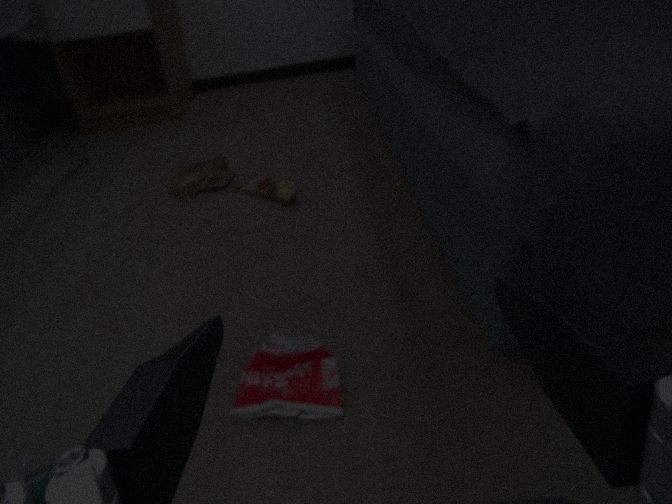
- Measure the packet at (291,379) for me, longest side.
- About 15.2 cm.
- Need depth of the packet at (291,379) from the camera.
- About 52.5 cm.
